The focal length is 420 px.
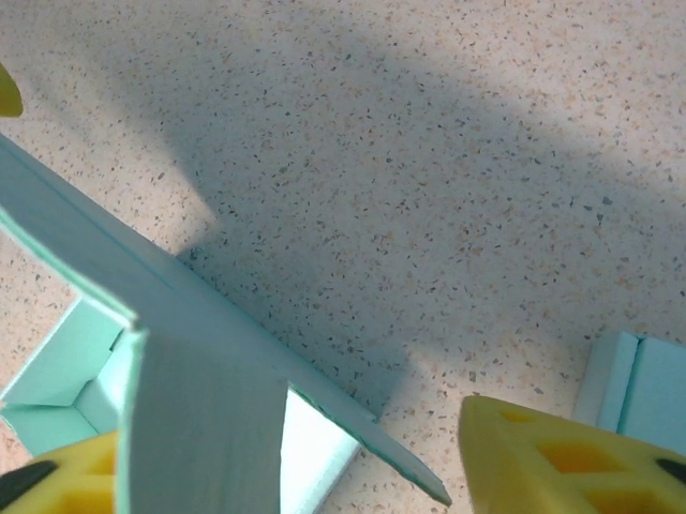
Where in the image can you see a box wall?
(205,407)

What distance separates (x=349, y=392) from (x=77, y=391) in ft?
0.507

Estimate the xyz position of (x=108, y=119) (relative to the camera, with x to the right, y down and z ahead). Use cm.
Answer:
(-16.9, -10.2, 29.9)

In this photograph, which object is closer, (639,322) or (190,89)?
(639,322)

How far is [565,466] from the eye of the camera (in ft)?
0.234

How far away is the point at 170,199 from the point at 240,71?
99 millimetres

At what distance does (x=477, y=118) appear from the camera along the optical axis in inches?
8.98

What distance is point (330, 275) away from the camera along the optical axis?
223 millimetres

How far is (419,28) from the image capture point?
0.255 meters

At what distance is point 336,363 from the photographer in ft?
0.684

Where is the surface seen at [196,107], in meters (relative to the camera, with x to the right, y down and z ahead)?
(-0.099, -0.104, 0.281)

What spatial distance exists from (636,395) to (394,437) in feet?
0.322

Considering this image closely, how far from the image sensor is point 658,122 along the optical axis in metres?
0.204

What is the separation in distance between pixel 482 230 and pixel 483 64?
0.330ft

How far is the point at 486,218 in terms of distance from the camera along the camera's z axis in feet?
0.692

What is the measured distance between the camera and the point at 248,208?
248 millimetres

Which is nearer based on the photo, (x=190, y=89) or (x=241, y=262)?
(x=241, y=262)

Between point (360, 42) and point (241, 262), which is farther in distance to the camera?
point (360, 42)
